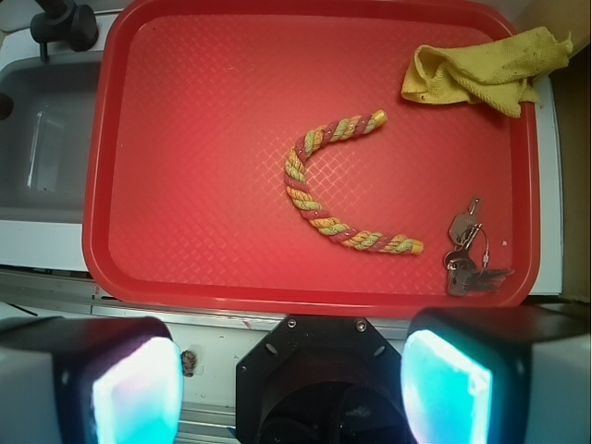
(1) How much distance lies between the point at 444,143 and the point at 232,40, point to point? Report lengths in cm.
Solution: 23.1 cm
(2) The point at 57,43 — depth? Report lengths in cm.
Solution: 30.7 cm
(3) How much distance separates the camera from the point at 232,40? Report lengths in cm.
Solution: 29.7 cm
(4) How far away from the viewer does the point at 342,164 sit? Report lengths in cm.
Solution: 28.6 cm
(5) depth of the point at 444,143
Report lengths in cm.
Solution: 28.5 cm
